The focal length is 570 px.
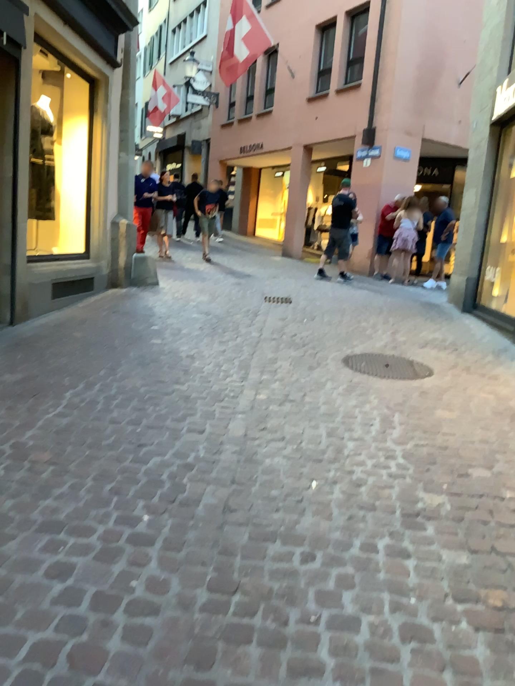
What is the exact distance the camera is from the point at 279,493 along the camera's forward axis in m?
2.50

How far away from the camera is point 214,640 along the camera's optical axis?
1636mm

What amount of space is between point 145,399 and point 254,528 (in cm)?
147

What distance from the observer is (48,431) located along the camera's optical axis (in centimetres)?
289

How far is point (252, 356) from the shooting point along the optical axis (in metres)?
4.61

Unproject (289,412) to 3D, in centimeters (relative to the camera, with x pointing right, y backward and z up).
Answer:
(20, -349, -47)

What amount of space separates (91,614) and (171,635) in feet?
0.82

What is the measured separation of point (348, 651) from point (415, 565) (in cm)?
52

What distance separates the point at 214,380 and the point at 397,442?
1.37m

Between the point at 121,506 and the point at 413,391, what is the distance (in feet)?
8.15

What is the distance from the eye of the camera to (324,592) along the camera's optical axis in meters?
1.87

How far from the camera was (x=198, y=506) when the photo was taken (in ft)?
7.68

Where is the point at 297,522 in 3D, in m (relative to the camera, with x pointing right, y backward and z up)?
(0.16, -2.27, -0.75)

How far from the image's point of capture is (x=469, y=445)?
10.4 ft

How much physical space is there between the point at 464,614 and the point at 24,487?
171 cm

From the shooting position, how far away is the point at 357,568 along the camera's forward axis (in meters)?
2.01

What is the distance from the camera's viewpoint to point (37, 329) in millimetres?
4773

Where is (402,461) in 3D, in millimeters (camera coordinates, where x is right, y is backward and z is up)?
(744, -2902, -641)
